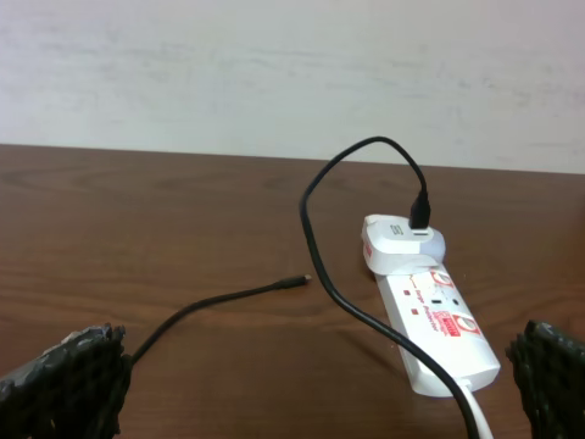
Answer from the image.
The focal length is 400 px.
nearer to lens (the point at [11, 414] / the point at [49, 117]) ... point at [11, 414]
nearer to lens (the point at [369, 149] / the point at [410, 409]) ... point at [410, 409]
nearer to lens (the point at [412, 187] / the point at [494, 361]) ... point at [494, 361]
point-to-point distance the point at [369, 149]–the point at [410, 409] (inches) ... 17
